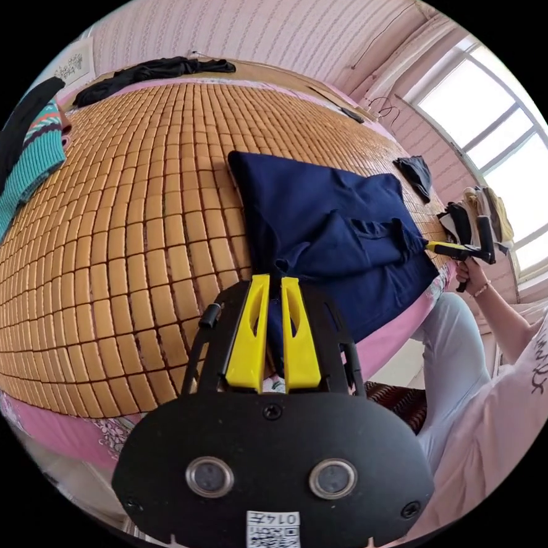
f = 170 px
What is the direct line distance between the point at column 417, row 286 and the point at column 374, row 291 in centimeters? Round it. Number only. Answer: 16
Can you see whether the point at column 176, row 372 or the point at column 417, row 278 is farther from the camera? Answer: point at column 417, row 278
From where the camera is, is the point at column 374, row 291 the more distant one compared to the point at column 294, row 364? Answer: Yes.
